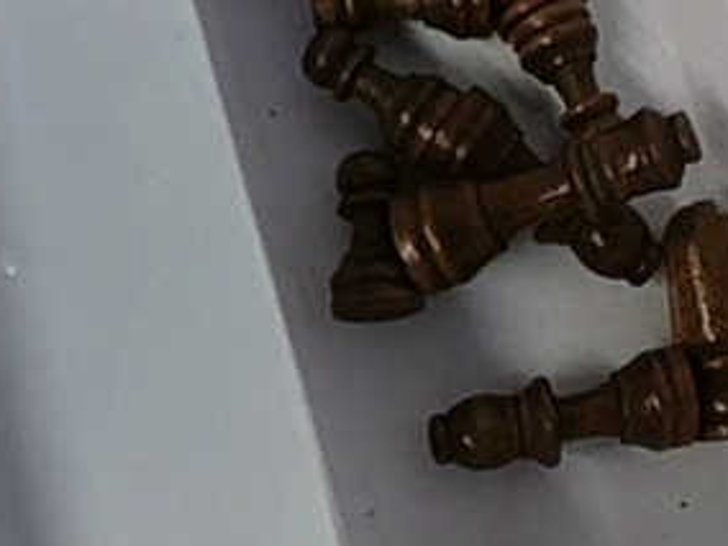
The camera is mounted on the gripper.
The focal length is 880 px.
[INFO] pixel (570, 147) camera range: 5.0 inches.
[INFO] camera depth of pixel (431, 121): 5.6 inches.
[INFO] pixel (249, 108) depth estimate: 6.2 inches.
[INFO] pixel (588, 55) distance from lens: 5.6 inches.
